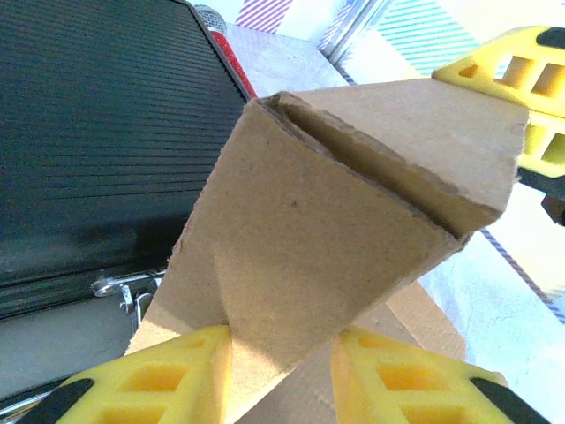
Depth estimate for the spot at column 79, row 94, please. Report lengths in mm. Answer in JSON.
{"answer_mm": 150}

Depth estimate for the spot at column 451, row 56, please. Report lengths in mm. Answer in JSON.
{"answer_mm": 550}

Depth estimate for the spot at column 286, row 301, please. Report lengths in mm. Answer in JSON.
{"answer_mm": 74}

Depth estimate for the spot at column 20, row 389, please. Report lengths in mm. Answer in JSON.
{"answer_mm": 131}

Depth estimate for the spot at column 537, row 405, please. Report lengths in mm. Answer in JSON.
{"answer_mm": 318}

